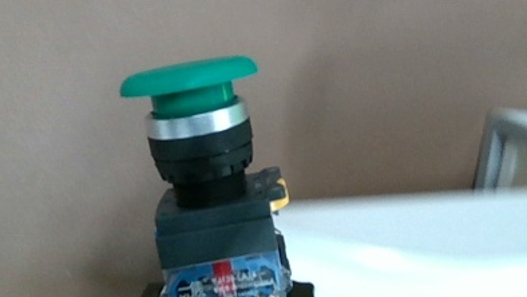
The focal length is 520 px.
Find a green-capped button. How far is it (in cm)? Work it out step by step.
Pixel: (189, 88)
Edge pixels: (186, 63), (194, 113)
Apparent span = √((194 − 186)² + (113 − 63)²) = 51 px
Real span ≈ 1.4 cm
Depth = focal length × real span / apparent span = 520 × 1.4 / 51 = 14.3 cm
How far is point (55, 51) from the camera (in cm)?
29.8
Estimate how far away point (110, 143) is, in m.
0.318
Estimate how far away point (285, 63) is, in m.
0.313
